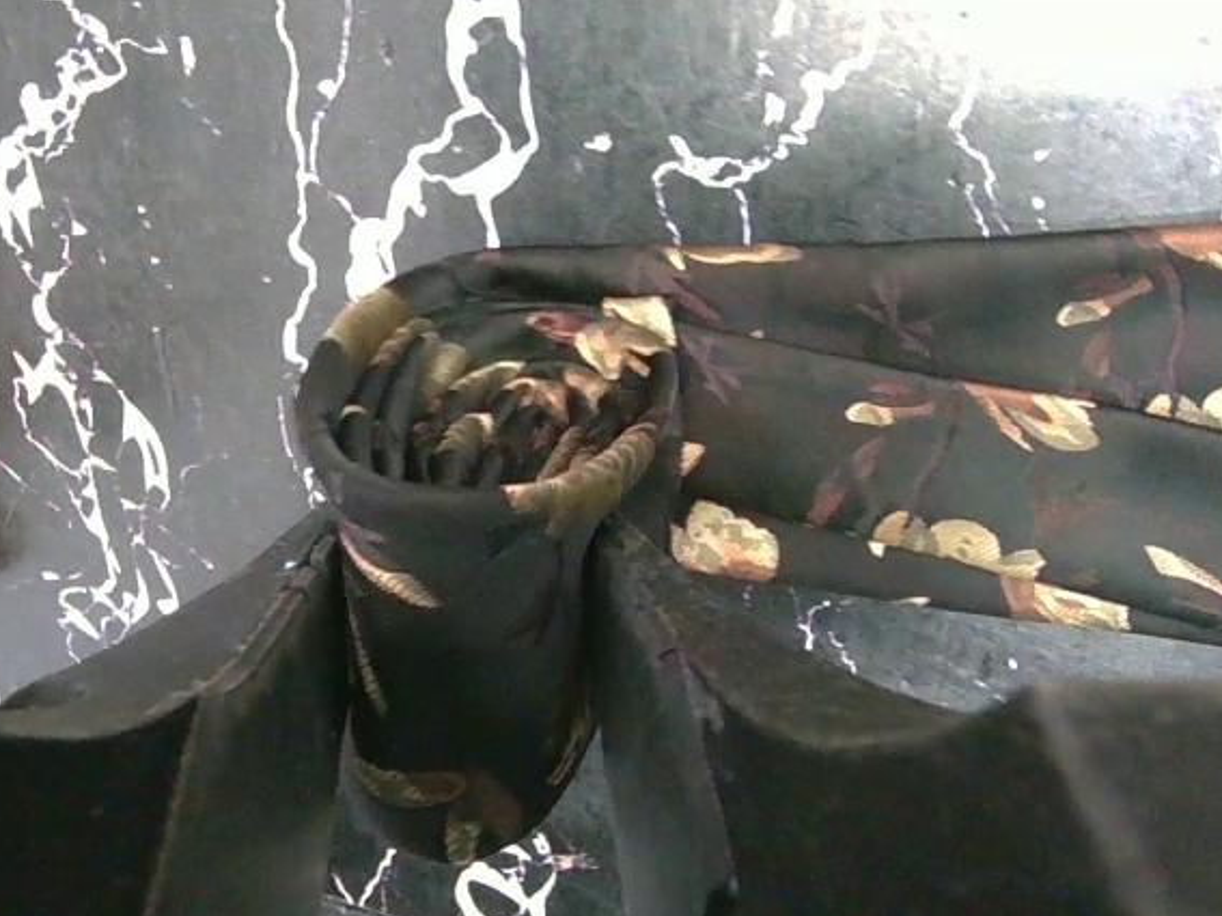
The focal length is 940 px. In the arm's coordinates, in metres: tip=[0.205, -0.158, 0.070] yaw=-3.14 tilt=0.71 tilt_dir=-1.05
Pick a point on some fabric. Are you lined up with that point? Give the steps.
Fabric: pixel (1061, 427)
Spot straight below the gripper: (468, 527)
Offset right in the picture: about 0.088 m
Offset up in the picture: about 0.015 m
Picture right, in the arm's axes = (cos(yaw), sin(yaw)) = (cos(-3.14), sin(-3.14)) = (-1.000, -0.002)
Picture up, in the arm's axes = (-sin(yaw), cos(yaw)) = (0.002, -1.000)
Move = offset right * picture right + offset up * picture up = 0.088 * (-1.000, -0.002) + 0.015 * (0.002, -1.000) = (-0.088, -0.015) m
Target = tip + move = (0.205, -0.158) + (-0.088, -0.015) = (0.117, -0.173) m
Length of the move = sqrt((-0.088)^2 + (-0.015)^2) = 0.089 m
Lined up (within 0.02 m)? 0.089 >= 0.02, so no
